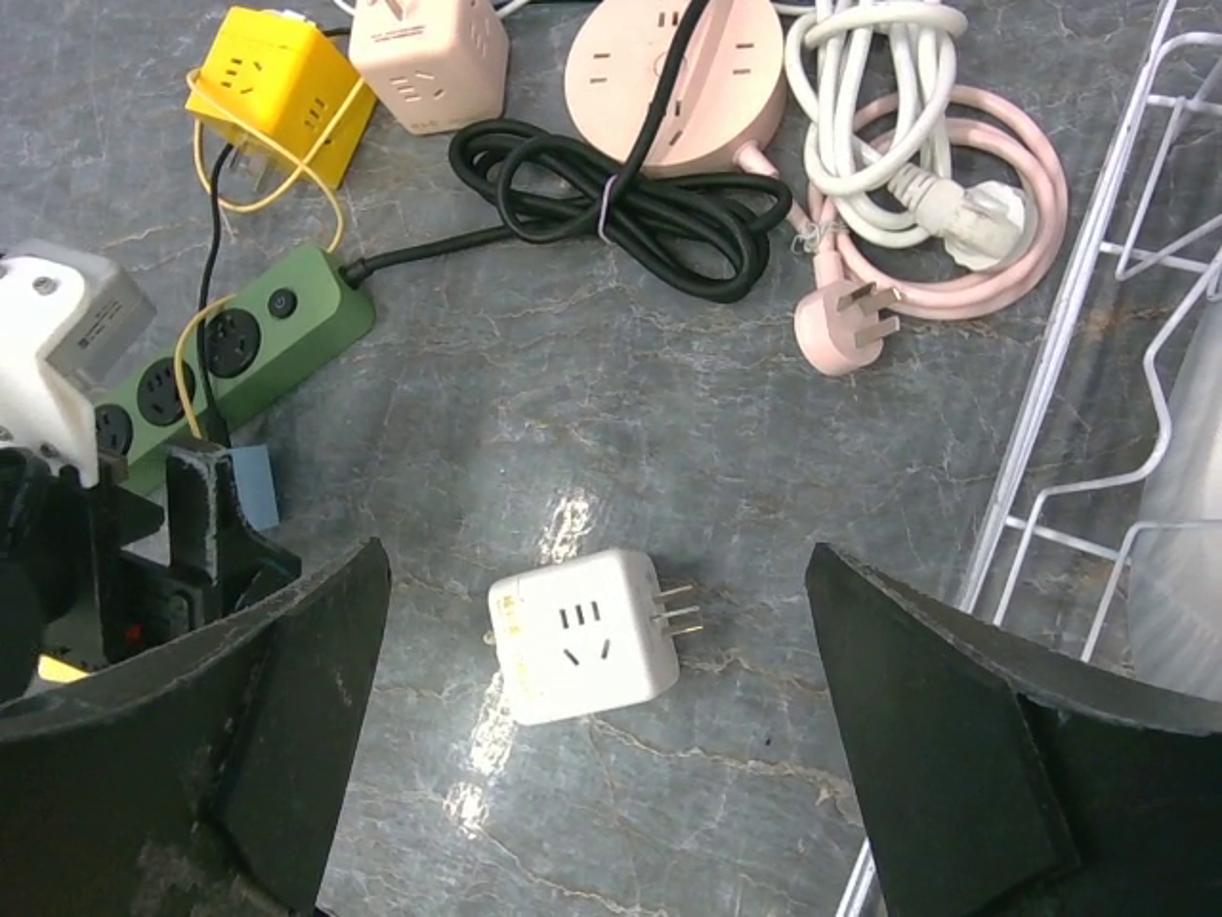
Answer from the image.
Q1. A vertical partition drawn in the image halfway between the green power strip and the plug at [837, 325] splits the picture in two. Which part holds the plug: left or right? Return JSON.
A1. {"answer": "right"}

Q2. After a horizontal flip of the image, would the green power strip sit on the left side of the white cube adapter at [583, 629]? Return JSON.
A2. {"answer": "no"}

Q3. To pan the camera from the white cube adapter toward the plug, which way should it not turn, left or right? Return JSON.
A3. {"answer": "left"}

